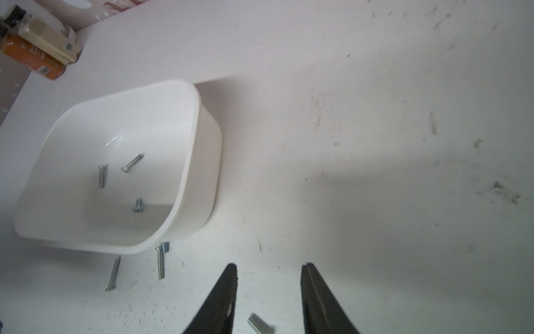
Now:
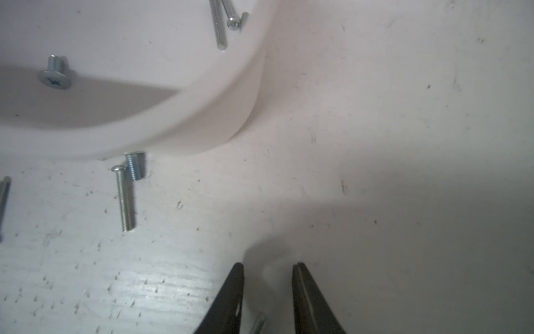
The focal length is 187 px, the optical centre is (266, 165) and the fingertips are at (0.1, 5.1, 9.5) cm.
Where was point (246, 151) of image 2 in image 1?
[212, 231]
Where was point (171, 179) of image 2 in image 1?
[180, 251]
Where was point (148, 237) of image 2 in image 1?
[169, 282]
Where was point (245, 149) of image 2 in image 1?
[212, 230]
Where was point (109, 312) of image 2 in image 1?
[152, 324]
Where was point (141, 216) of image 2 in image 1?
[167, 271]
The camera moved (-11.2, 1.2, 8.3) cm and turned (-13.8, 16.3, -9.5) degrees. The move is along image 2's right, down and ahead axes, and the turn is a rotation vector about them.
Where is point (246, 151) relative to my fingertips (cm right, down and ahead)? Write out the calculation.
Same point in image 1: (212, 231)
Lens distortion: small
Corrected for the turn = (212, 231) rotated by (13.8, -16.3, 9.5) degrees = (144, 174)
Shift in x = 144 - 246 = -102 px
Pixels from centre = 144 - 266 = -122 px
Depth = (focal length * move right - pixels from centre * move ahead) / shift = (187 * (-11.2) - (-122) * 8.3) / (-102) = (-2094.4 - (-1012.6)) / (-102) = -1081.8 / (-102) = 10.6 cm
Right of the camera = (x - centre x) * depth / focal length = (246 - 266) * 10.6 / 187 = -1.1 cm
Down from the camera = (y - centre y) * depth / focal length = (151 - 165) * 10.6 / 187 = -0.8 cm
Offset = (right, down, depth) - fingertips = (-1.1, -0.8, 10.6) - (0.1, 5.1, 9.5) = (-1.2, -5.9, 1.1) cm
Between the fingers? no
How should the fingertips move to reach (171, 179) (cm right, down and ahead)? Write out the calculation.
Same point in image 1: (180, 251)
Lens distortion: small
Corrected for the turn = (180, 251) rotated by (13.8, -16.3, 9.5) degrees = (102, 191)
Shift in x = 102 - 171 = -69 px
Pixels from centre = 102 - 266 = -164 px
Depth = (focal length * move right - pixels from centre * move ahead) / shift = (187 * (-11.2) - (-164) * 8.3) / (-69) = (-2094.4 - (-1361.2)) / (-69) = -733.2 / (-69) = 10.6 cm
Right of the camera = (x - centre x) * depth / focal length = (171 - 266) * 10.6 / 187 = -5.4 cm
Down from the camera = (y - centre y) * depth / focal length = (179 - 165) * 10.6 / 187 = 0.8 cm
Offset = (right, down, depth) - fingertips = (-5.4, 0.8, 10.6) - (0.1, 5.1, 9.5) = (-5.5, -4.3, 1.1) cm
Between the fingers? no
